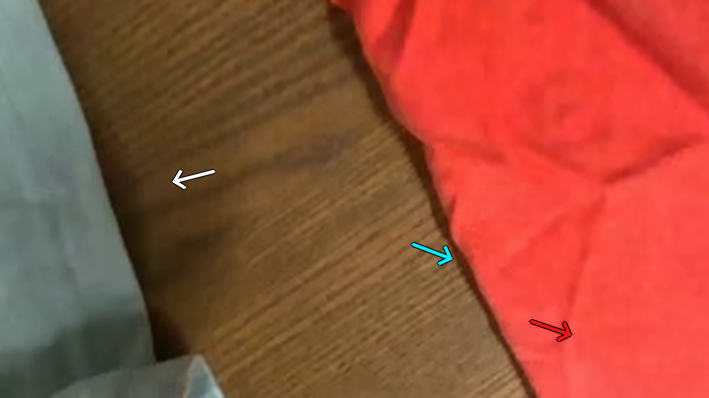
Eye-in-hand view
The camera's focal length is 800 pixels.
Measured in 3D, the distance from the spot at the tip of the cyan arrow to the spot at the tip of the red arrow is 3.3 centimetres.
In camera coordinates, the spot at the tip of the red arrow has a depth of 18.7 centimetres.
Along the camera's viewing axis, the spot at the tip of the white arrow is 18.9 centimetres out.
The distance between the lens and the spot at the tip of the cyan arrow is 18.9 centimetres.
